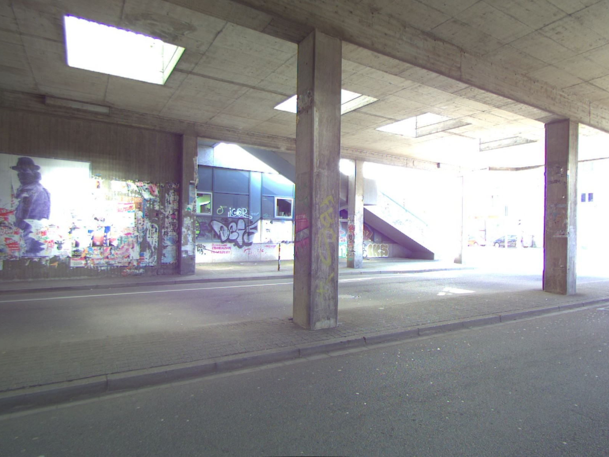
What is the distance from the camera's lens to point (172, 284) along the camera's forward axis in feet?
33.4

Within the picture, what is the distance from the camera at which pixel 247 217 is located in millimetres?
17367

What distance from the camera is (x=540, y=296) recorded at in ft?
26.3

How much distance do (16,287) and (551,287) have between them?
513 inches

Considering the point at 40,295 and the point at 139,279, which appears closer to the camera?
the point at 40,295

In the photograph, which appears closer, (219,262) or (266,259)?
(219,262)

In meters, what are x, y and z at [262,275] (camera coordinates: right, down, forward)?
(-1.42, 1.54, 12.60)

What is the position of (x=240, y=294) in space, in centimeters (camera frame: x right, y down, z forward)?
(-149, 147, 877)

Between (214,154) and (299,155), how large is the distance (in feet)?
39.3

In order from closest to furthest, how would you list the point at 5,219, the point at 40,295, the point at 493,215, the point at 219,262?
the point at 40,295, the point at 5,219, the point at 219,262, the point at 493,215

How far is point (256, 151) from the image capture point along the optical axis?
15365mm

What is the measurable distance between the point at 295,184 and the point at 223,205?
38.7ft

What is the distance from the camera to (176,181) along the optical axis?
12.4 metres

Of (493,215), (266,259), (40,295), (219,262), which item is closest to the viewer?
(40,295)

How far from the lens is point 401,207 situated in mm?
22339

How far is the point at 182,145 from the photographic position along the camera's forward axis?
40.2ft

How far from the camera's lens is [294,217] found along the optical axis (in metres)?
5.50

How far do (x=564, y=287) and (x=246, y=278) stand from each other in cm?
848

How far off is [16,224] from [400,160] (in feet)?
47.2

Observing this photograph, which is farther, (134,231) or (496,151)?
(496,151)

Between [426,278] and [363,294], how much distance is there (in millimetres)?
4387

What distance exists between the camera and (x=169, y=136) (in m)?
12.3

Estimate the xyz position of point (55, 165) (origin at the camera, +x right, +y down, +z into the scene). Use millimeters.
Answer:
(-7034, -1720, 10709)
